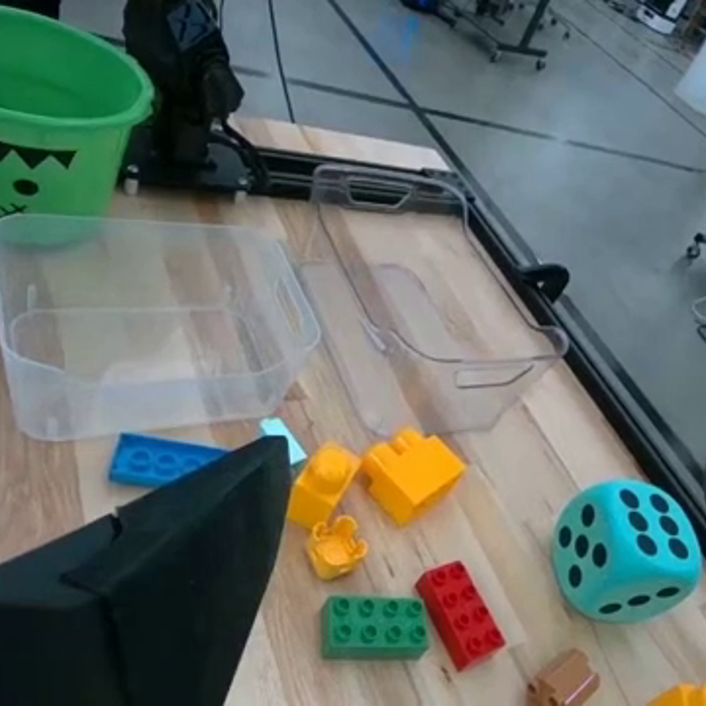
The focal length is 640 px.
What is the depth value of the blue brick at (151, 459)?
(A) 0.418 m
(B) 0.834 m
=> (A)
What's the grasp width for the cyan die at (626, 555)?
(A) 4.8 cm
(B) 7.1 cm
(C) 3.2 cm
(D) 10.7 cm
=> (D)
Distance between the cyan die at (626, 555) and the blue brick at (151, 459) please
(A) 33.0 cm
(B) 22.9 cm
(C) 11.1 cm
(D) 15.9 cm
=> (A)
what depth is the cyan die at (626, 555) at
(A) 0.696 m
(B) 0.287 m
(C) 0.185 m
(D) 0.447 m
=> (D)
